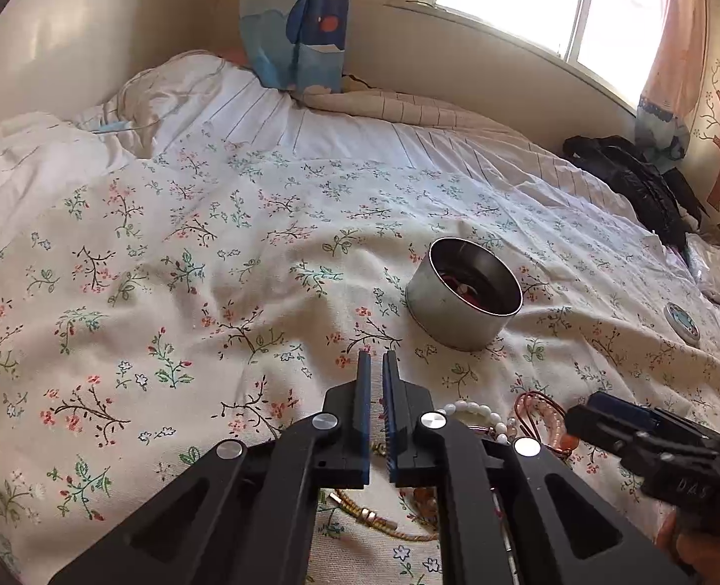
Operator: At what distance from the camera does pixel x=194, y=426 appear (centimeters)?
Robot: 14.2
Operator: How far away does pixel x=176, y=360 sit from the point where this was shot (centimeters)?
Robot: 19.5
Operator: Give me the range from the camera to pixel x=304, y=232. Measure in centimeters.
Robot: 29.5
Operator: If you measured straight from pixel x=310, y=451 to pixel x=475, y=41 with a ruler, what would you get (centimeters)?
Robot: 121.8
Operator: Find the difference in distance from the camera, pixel x=475, y=41 versus pixel x=271, y=282. Measure in centimeters.
Robot: 49.7
Operator: Is pixel x=610, y=212 farther from the camera than pixel x=310, y=451?
Robot: yep
Operator: How far are pixel x=194, y=426 and pixel x=610, y=212 from each other (centimeters)?
Robot: 100.4
